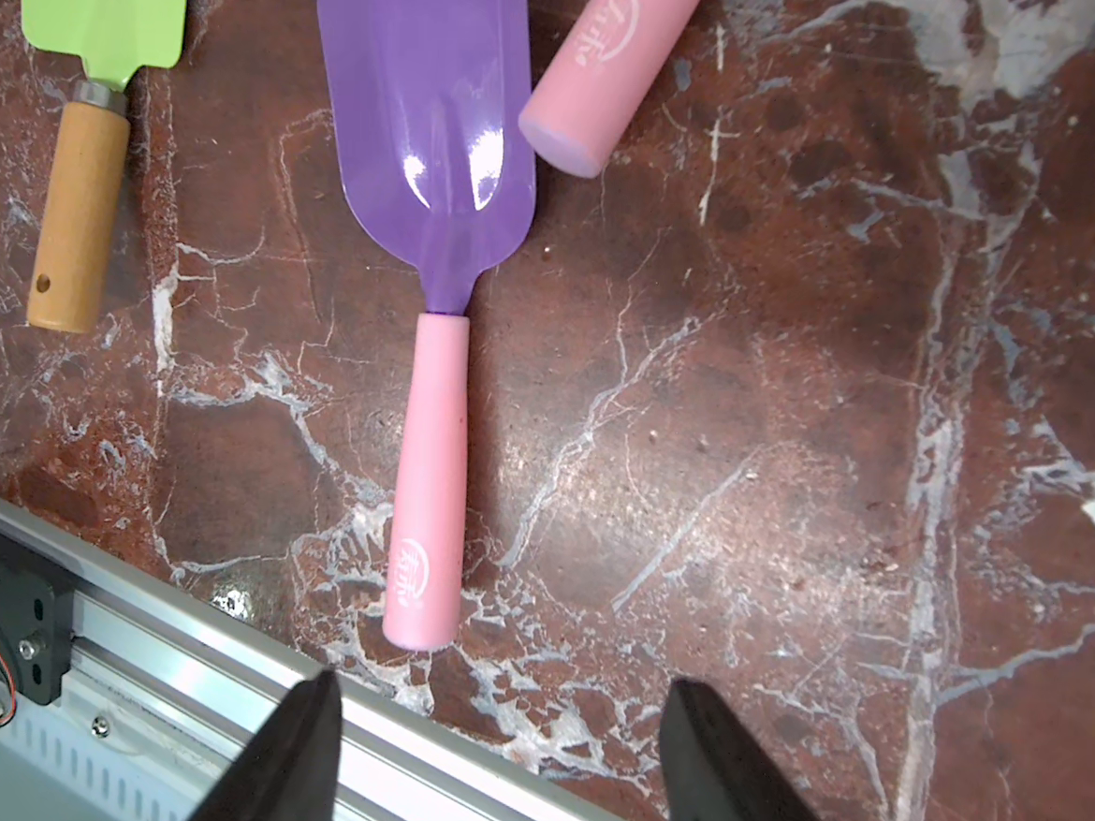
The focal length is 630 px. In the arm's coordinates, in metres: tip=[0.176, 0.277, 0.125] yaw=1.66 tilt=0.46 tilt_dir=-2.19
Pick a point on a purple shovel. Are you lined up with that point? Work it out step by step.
Purple shovel: pixel (420, 17)
Spot straight below the gripper: (632, 451)
Offset right in the image ≈ -0.063 m
Offset up in the image ≈ 0.124 m
Image right, in the arm's axes = (cos(yaw), sin(yaw)) = (cos(1.66), sin(1.66)) = (-0.089, 0.996)
Image up, in the arm's axes = (-sin(yaw), cos(yaw)) = (-0.996, -0.089)
Move = offset right × image right + offset up × image up = -0.063 × (-0.089, 0.996) + 0.124 × (-0.996, -0.089) = (-0.118, -0.074) m
New position = tip + move = (0.176, 0.277) + (-0.118, -0.074) = (0.058, 0.203) m
Length of the move = √((-0.118)² + (-0.074)²) = 0.139 m
Lined up (within 0.02 m)? 0.139 ≥ 0.02, so no
